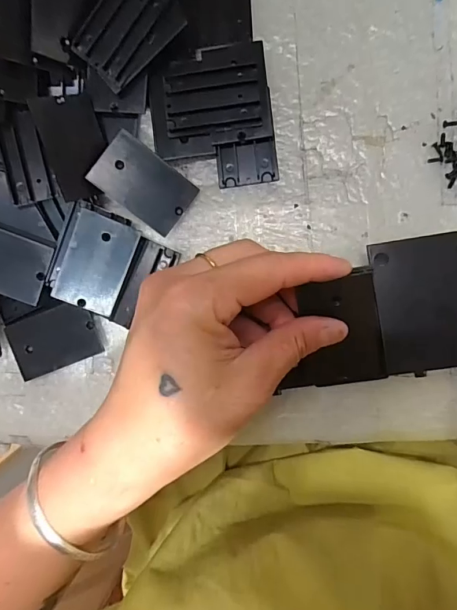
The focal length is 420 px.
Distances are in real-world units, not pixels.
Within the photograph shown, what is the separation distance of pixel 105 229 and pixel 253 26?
0.15m

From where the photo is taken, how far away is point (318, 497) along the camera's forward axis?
280mm

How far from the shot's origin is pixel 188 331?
158 mm

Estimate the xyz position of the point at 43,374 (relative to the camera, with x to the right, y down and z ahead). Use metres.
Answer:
(-0.117, 0.043, 0.262)

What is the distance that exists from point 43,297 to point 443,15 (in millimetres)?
283

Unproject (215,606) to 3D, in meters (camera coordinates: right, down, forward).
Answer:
(-0.005, 0.121, 0.167)

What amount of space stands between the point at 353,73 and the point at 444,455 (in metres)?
0.28

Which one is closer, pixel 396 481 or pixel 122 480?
pixel 122 480

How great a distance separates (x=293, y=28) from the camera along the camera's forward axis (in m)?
0.25

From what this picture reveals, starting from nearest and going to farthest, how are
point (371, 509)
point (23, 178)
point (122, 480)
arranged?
point (122, 480) → point (23, 178) → point (371, 509)

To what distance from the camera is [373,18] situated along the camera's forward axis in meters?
0.24

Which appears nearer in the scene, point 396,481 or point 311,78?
point 311,78

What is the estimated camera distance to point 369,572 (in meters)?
0.18

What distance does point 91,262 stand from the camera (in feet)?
0.80

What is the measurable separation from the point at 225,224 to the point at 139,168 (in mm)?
59

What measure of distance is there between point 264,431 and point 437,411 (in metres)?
0.10

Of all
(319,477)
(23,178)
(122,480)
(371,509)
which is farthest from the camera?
(319,477)

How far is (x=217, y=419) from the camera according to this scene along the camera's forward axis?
0.541ft

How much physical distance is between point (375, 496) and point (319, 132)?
23.1 cm

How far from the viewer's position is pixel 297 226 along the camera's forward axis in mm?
247

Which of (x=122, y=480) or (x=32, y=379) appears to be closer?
(x=122, y=480)

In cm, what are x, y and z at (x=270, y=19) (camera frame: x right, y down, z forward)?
(2.5, -16.9, 24.6)

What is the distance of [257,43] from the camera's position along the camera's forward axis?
0.788 ft
